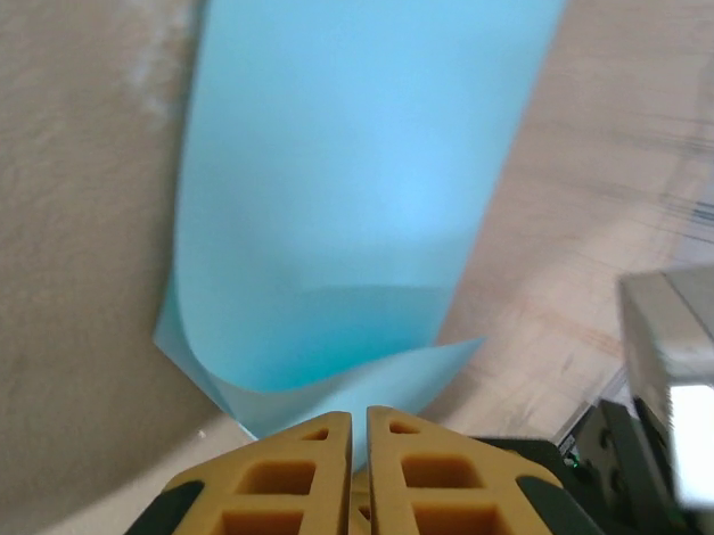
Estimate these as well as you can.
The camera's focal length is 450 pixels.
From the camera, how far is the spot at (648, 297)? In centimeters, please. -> 10.2 cm
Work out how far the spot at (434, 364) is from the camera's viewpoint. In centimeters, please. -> 15.6 cm
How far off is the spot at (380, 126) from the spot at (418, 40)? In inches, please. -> 0.8 in
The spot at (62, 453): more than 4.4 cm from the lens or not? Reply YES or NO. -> YES
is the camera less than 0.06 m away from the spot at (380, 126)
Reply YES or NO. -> NO
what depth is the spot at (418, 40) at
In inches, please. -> 3.8 in
